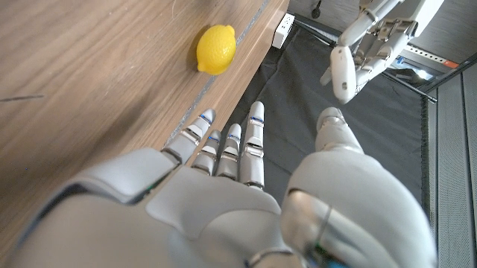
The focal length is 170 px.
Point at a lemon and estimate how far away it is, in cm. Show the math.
Location: (216, 45)
Edges: (197, 49), (235, 49)
Apparent size = 235 - 197 = 38 px
Actual size ≈ 6.0 cm
Depth = focal length * actual size / apparent size = 170 * 6.0 / 38 = 26.8 cm
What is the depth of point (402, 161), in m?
0.692
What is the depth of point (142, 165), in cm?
7.2
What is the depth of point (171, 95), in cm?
26.2
